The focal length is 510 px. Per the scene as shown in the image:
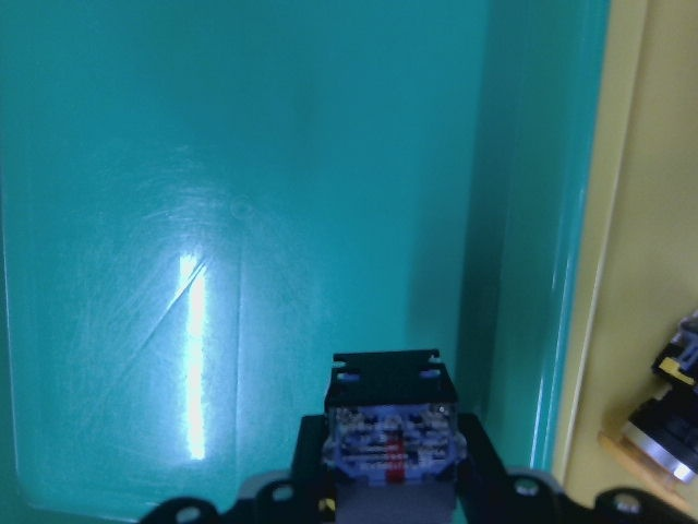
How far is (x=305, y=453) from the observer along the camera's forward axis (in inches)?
5.15

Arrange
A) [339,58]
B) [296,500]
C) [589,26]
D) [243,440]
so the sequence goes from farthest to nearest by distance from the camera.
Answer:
[243,440] → [339,58] → [589,26] → [296,500]

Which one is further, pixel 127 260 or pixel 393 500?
pixel 127 260

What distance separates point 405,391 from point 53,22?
0.19m

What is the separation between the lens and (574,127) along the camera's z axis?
16.7 centimetres

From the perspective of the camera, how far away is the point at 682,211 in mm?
197

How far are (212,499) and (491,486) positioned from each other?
0.15 metres

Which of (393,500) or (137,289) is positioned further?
(137,289)

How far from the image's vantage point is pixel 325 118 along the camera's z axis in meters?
0.20

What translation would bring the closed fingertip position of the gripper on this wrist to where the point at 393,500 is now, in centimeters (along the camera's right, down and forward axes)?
(-0.1, 0.1, -3.6)

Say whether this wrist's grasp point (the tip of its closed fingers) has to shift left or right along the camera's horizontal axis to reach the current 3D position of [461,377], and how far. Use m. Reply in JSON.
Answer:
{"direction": "right", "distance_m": 0.034}

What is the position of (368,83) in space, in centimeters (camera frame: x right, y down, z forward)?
(0.6, -6.8, 19.3)

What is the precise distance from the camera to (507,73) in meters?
0.19

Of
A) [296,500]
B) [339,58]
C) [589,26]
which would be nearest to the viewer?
[296,500]

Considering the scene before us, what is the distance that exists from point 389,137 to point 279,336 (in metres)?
0.09

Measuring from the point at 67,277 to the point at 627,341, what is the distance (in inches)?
9.19

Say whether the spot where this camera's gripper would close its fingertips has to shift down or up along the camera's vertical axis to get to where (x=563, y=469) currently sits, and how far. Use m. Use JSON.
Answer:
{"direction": "down", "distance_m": 0.020}

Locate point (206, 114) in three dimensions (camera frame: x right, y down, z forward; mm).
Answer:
(-57, -58, 199)

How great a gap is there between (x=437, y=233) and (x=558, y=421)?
0.08 meters

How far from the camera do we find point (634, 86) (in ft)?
0.62

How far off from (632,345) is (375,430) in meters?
0.14

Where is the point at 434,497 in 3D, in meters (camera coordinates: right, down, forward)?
(0.021, 0.058, 0.125)

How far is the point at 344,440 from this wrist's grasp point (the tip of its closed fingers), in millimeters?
38

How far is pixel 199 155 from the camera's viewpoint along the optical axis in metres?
0.20

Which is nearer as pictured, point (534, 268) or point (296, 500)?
point (296, 500)

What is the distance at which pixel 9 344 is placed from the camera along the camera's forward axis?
0.22m

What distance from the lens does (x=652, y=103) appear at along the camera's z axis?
191 mm
